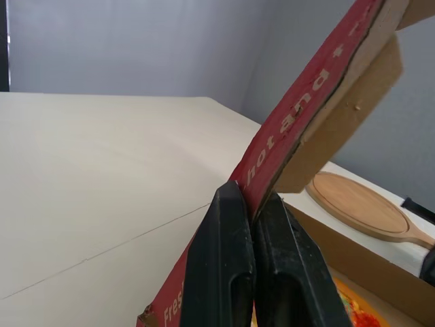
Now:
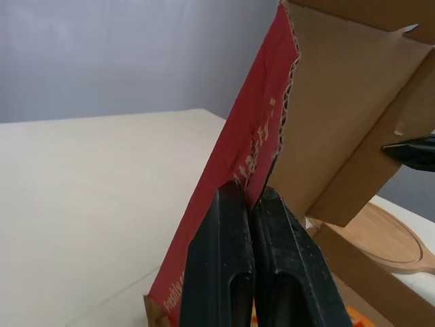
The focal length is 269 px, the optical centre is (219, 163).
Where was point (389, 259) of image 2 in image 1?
[380, 230]
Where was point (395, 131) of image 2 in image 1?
moved
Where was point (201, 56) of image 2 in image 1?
[204, 44]
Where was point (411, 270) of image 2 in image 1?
[398, 238]
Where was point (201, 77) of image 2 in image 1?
[204, 65]
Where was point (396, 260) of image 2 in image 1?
[386, 231]
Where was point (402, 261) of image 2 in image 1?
[391, 231]
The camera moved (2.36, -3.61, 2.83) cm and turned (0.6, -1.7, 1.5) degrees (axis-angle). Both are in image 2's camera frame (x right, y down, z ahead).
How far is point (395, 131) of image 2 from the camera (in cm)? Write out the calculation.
Match in image 1: it moved, so can't triangulate
Depth ≈ 24.0 cm
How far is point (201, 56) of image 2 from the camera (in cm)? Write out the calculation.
Match in image 1: (204, 44)
Lens distortion: small
Corrected for the turn = (204, 44) rotated by (-0.6, 1.7, -1.5) degrees = (209, 48)
Shift in x = 209 − 201 = 8 px, too small to triangulate
Depth ≈ 78.4 cm
